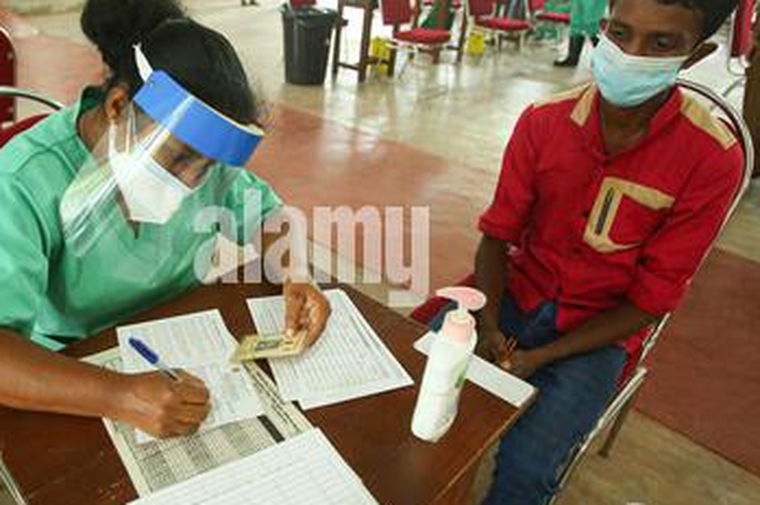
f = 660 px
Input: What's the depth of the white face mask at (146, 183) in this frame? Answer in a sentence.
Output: Its depth is about 30.3 in.
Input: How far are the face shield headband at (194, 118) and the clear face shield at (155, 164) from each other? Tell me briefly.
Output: 3.1 in
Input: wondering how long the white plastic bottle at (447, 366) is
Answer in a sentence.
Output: I'd guess 6.6 in.
